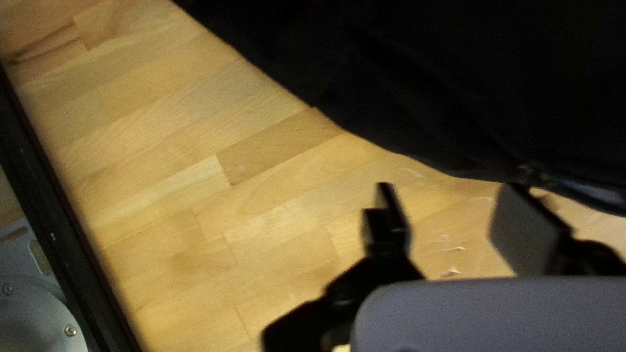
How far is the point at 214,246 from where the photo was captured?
264 millimetres

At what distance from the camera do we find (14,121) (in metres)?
0.254

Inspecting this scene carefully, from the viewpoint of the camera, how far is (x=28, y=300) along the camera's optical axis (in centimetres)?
24.4

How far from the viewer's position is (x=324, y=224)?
0.855 feet

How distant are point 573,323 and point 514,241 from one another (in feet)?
0.253

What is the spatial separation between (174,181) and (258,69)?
106 millimetres

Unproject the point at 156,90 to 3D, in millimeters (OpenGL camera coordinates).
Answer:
(-117, 71, -261)

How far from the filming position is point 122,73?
0.262 m

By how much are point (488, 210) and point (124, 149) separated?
0.280 meters

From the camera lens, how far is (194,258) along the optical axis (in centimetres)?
26.5

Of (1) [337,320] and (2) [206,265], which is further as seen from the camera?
(2) [206,265]

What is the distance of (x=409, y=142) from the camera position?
23.9cm

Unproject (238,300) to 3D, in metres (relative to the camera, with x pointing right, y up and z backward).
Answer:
(-0.055, -0.090, -0.265)

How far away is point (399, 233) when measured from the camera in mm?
118

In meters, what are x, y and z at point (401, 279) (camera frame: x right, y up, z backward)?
(0.027, -0.028, -0.100)

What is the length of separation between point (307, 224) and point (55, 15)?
0.817 ft

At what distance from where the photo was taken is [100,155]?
26.5cm

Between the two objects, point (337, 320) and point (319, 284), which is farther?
point (319, 284)

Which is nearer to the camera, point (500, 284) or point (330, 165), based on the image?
point (500, 284)

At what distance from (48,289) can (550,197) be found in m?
0.379
